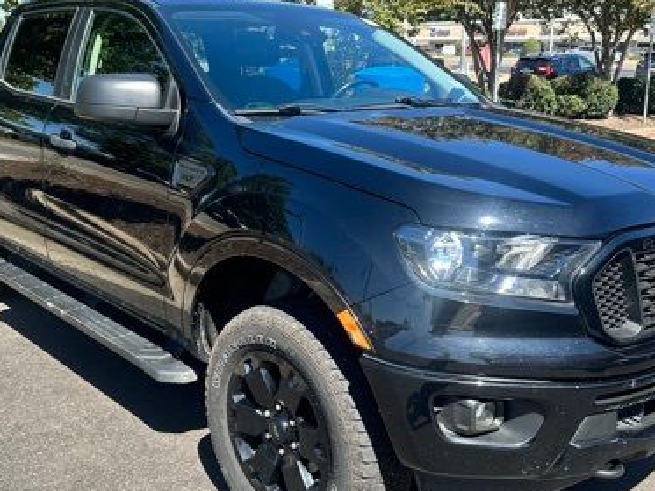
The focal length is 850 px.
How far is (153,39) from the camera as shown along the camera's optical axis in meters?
3.54

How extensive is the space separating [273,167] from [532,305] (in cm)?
97

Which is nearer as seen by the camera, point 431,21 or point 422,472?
point 422,472

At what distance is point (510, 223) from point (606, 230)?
0.95 feet

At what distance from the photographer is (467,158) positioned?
275 centimetres

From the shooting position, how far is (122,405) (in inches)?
160

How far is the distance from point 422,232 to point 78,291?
2.53 meters

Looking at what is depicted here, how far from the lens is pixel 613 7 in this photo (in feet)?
63.3

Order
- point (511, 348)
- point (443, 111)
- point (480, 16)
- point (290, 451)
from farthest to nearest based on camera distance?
point (480, 16), point (443, 111), point (290, 451), point (511, 348)

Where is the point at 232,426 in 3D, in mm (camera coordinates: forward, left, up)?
(3081, 344, -656)

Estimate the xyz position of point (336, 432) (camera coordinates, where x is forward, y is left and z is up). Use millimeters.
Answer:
(2624, -26, -572)

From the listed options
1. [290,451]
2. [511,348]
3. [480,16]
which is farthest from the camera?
[480,16]

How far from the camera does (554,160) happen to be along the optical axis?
112 inches

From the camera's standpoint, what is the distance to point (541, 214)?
2.43 meters

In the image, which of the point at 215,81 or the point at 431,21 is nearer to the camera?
the point at 215,81

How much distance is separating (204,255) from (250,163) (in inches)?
15.2

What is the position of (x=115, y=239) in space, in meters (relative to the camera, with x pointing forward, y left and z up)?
(3.60, 0.91, 0.03)

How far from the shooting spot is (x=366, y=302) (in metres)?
2.47

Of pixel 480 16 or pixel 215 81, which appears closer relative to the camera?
pixel 215 81

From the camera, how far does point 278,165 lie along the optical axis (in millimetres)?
2821

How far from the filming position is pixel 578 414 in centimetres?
243

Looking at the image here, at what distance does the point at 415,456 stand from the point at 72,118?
2292 mm

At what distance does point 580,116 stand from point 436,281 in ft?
59.4
